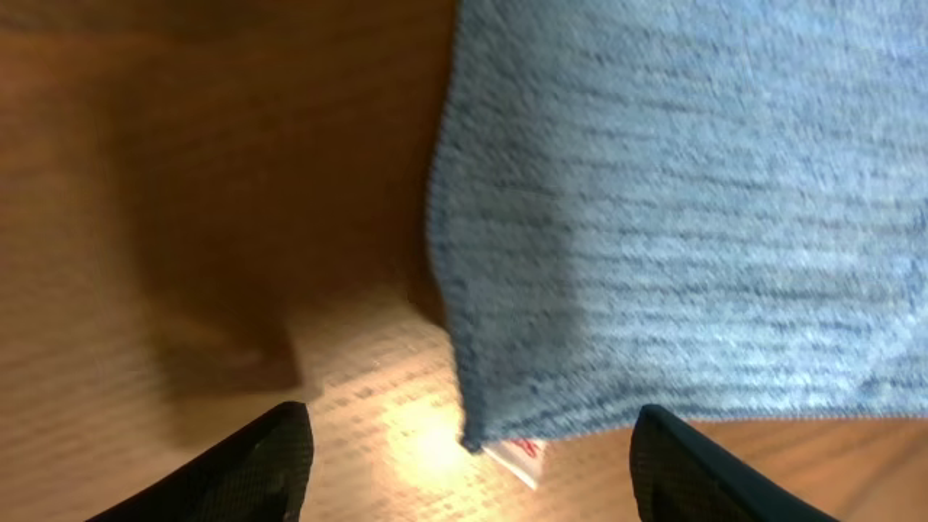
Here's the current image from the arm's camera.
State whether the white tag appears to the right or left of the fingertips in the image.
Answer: Right
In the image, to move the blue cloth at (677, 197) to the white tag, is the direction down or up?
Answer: Down
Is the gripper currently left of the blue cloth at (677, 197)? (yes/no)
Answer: Yes
